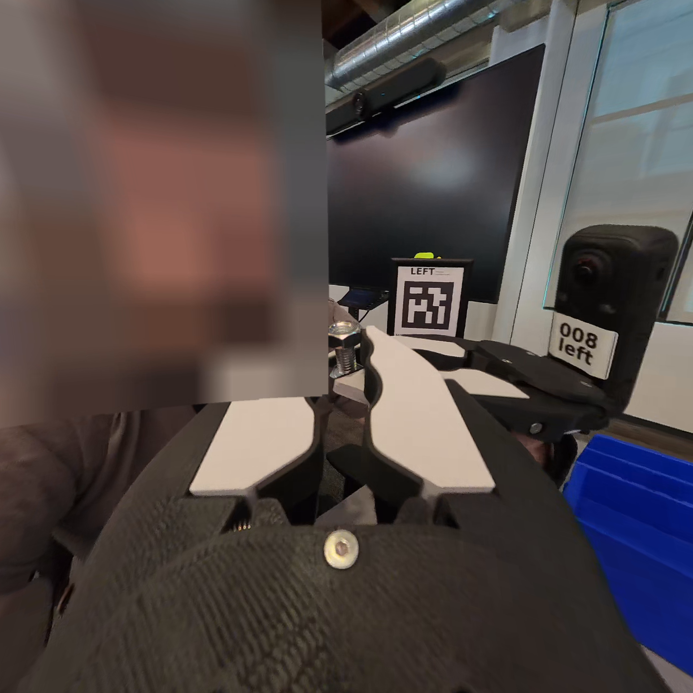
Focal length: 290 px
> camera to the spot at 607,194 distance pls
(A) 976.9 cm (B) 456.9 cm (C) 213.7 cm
(C) 213.7 cm
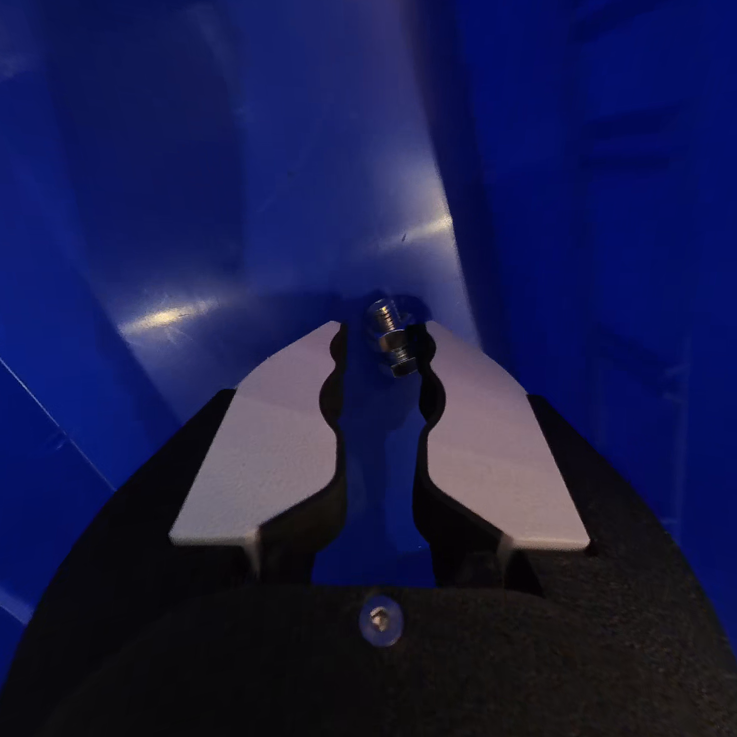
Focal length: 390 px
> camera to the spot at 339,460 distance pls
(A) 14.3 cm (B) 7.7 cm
(B) 7.7 cm
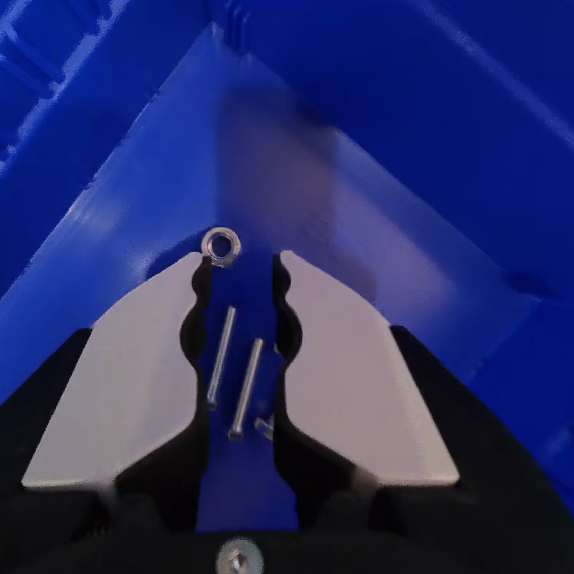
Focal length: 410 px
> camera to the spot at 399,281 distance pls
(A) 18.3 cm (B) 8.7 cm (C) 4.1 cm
(A) 18.3 cm
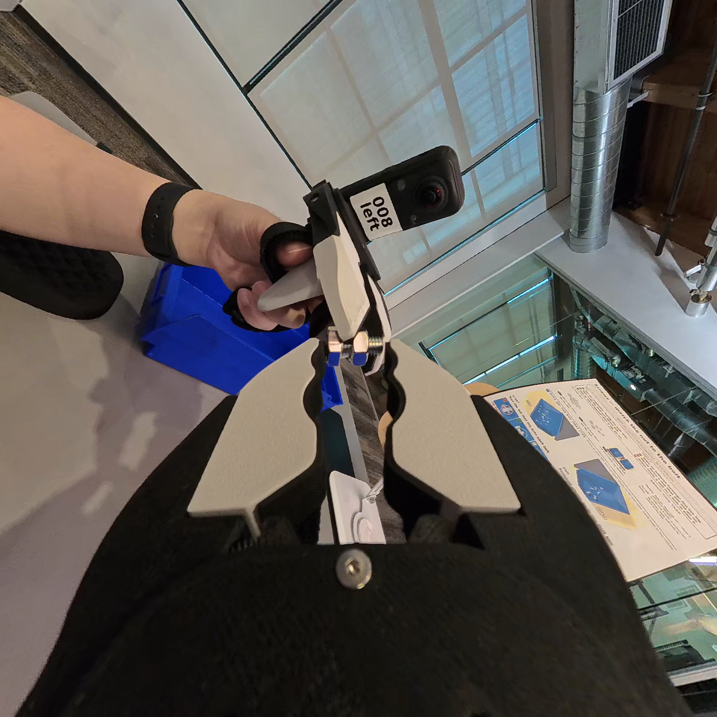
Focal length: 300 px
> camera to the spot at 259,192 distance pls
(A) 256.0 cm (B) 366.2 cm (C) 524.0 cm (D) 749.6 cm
(A) 256.0 cm
